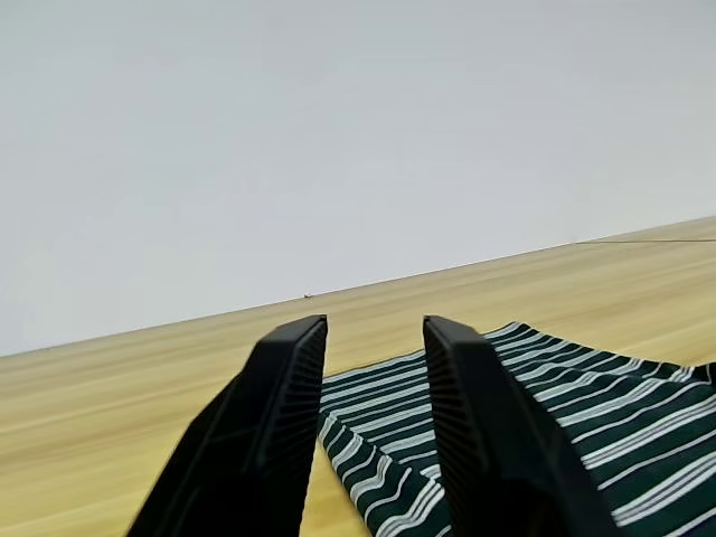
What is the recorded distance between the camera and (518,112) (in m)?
0.69

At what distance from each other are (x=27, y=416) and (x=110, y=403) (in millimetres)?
93

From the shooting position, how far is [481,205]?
72.7cm

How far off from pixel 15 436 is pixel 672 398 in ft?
1.92

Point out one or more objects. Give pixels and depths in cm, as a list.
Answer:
- shirt (559, 393): 27.1 cm

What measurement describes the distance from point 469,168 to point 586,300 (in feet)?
1.19

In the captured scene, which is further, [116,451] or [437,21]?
[437,21]

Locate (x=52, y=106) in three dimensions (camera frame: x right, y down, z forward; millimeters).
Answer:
(-525, -307, 559)

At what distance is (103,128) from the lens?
0.58m

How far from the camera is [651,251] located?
2.241 feet

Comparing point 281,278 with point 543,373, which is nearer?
point 543,373

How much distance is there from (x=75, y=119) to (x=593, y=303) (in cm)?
86.6

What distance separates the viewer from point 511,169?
719mm

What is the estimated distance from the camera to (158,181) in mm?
613

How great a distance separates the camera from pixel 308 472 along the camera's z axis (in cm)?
7.8

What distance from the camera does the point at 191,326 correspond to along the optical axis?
0.64 m

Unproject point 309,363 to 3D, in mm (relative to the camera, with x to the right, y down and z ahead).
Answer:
(-13, 17, 78)
